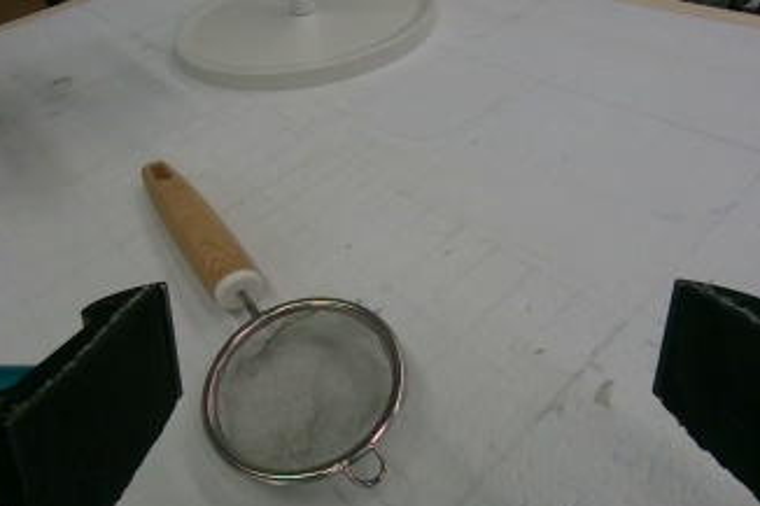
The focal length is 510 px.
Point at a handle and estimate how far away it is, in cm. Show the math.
Location: (215, 255)
Edge pixels: (179, 246), (219, 218)
Size in pixels = √((219 − 179)² + (246 − 218)²) = 49 px
Physical size ≈ 2.1 cm
Distance from the camera = focal length × physical size ÷ size in pixels = 510 × 2.1 ÷ 49 = 21.9 cm
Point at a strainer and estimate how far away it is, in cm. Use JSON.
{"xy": [308, 371], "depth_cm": 18.7}
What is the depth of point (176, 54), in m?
0.38
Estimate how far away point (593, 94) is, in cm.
28.8
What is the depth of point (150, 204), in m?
0.27
